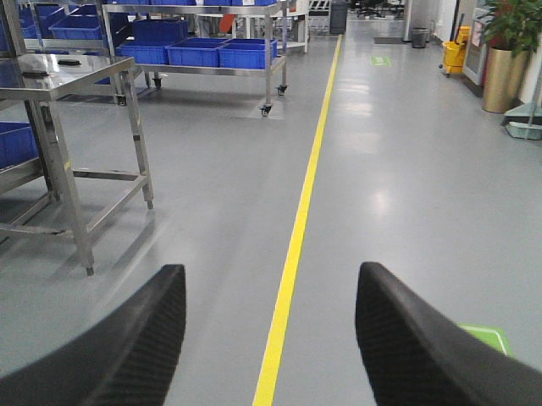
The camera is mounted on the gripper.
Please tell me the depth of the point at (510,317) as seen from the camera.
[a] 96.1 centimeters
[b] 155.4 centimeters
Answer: [b]
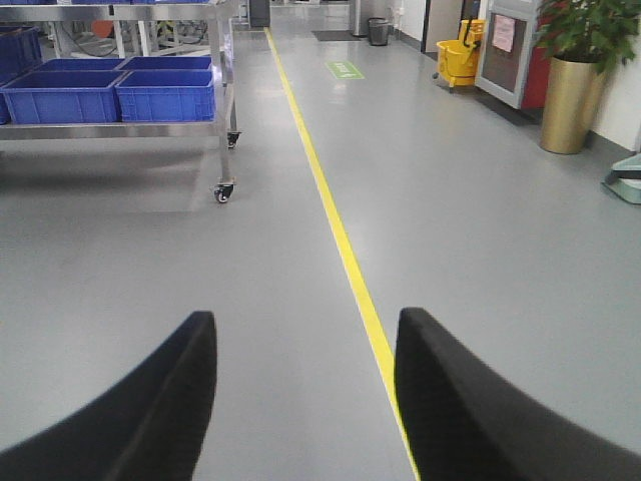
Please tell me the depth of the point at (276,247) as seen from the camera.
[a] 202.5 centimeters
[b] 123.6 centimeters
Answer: [a]
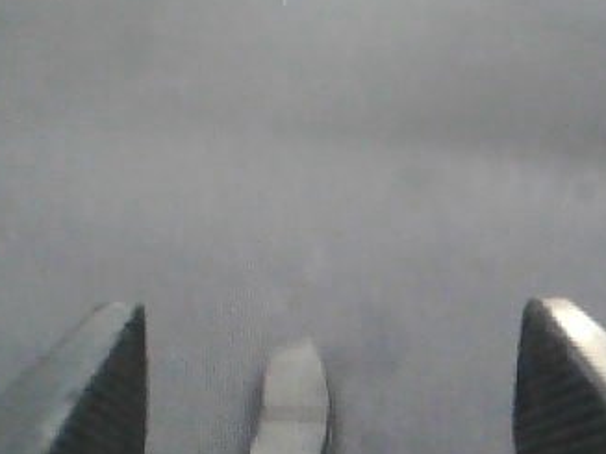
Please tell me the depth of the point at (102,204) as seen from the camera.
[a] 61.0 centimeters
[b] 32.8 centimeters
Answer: [a]
